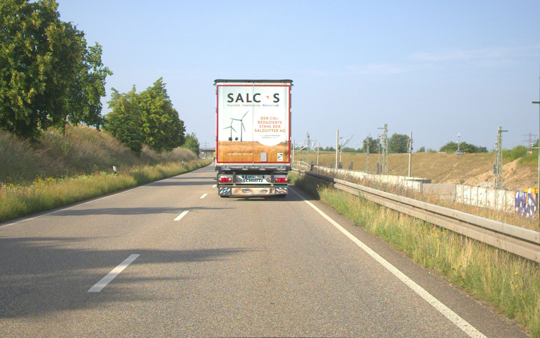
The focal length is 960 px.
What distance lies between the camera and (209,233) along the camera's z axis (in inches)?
751

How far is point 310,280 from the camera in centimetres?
1198

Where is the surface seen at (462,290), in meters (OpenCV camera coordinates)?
(2.24, 1.43, 11.10)

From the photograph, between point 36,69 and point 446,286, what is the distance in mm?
38762

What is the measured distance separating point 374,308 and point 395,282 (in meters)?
2.08

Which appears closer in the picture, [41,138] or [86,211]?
[86,211]

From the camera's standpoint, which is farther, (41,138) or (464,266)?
(41,138)

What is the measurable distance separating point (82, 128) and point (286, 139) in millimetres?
39101

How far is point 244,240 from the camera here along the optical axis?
17.8 meters

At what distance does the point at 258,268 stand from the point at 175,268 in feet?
3.71

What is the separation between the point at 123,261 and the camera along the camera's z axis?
45.9ft

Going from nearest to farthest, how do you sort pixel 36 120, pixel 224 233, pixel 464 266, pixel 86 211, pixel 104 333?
pixel 104 333 < pixel 464 266 < pixel 224 233 < pixel 86 211 < pixel 36 120

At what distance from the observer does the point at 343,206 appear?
27.2m

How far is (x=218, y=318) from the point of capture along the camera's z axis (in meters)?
9.08

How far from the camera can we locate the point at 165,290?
11.0 m

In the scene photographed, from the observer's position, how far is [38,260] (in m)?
14.2

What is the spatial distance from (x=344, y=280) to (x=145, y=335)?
13.9 feet

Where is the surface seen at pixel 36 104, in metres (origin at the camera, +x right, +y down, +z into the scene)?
(-11.57, -3.02, 48.02)

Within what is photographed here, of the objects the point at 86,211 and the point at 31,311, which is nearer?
the point at 31,311

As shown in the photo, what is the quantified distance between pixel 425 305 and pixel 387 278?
7.41ft

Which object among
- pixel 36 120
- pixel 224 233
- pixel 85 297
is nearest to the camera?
pixel 85 297

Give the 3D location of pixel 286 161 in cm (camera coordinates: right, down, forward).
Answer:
(58, -13, 3125)

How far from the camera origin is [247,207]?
28.4 m
